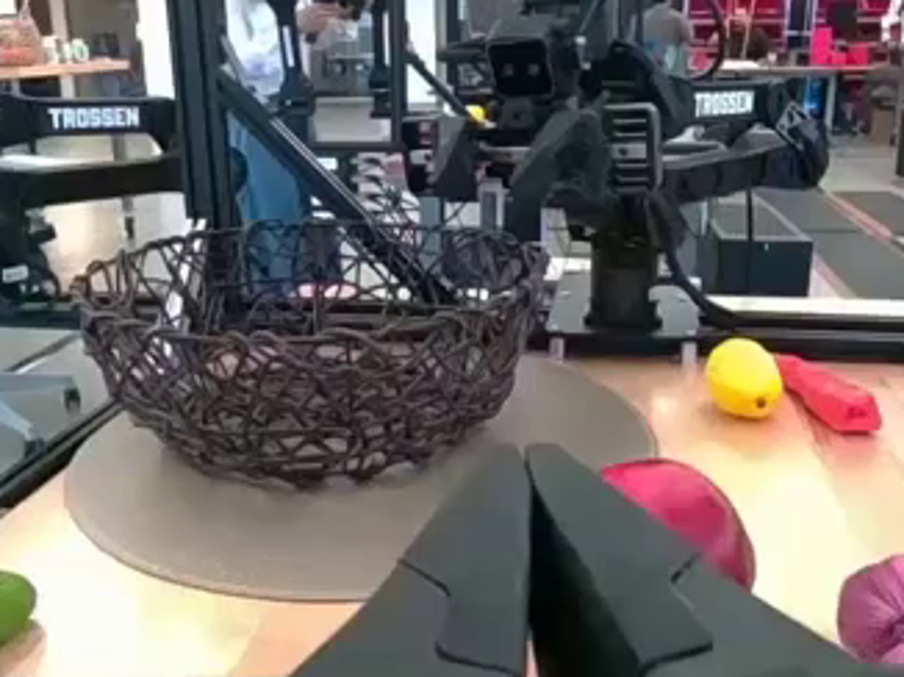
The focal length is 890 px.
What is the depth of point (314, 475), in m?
0.53
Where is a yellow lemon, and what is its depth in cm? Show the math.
Pixel: (744, 381)
Opposite edges: (743, 339), (743, 414)
Size in the image = 414 - 339 = 75 px
Real size ≈ 5.3 cm
Depth = focal length × real size / size in the image = 890 × 5.3 / 75 = 62.9 cm
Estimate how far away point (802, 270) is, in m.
2.65
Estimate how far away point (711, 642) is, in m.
0.06
